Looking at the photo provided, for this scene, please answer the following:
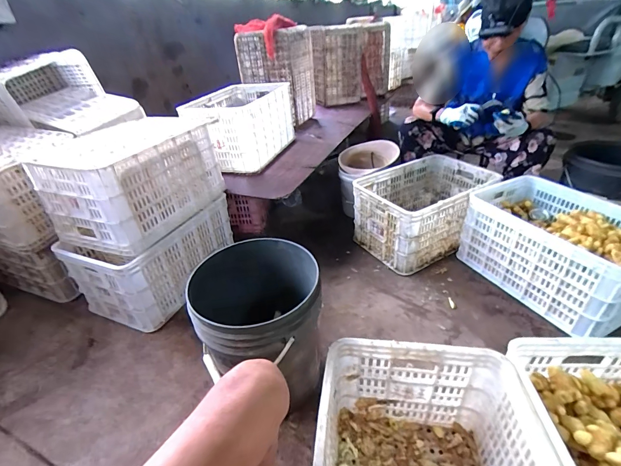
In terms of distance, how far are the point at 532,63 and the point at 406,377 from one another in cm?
138.4

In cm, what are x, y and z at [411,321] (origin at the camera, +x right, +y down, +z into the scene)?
(34.2, 30.0, 109.0)

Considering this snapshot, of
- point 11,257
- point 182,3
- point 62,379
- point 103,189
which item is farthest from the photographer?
point 182,3

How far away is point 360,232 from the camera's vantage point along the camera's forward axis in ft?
4.769

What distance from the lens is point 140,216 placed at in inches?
39.40

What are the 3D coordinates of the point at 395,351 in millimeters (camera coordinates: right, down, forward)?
(177, 248, 673)

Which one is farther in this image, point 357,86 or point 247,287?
point 357,86

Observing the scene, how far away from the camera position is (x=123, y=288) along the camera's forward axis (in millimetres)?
1018

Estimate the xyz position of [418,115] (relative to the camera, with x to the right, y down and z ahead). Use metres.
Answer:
(0.517, -0.562, 1.541)

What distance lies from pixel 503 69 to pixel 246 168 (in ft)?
3.939

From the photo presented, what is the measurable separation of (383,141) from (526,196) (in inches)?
26.39

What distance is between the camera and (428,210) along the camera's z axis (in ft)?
3.818

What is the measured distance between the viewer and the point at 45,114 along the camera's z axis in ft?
4.330

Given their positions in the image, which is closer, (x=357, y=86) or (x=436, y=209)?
(x=436, y=209)

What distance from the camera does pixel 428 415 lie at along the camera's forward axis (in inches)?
30.93

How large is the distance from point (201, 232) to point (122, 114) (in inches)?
25.26

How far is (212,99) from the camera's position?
162.5 cm

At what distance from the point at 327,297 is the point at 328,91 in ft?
6.315

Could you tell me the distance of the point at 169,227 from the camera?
3.664 feet

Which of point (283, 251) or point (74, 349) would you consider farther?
point (74, 349)

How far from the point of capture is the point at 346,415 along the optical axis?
0.811m

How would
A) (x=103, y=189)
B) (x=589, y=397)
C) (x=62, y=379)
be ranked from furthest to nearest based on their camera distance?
(x=62, y=379), (x=103, y=189), (x=589, y=397)

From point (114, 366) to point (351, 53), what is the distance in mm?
2279
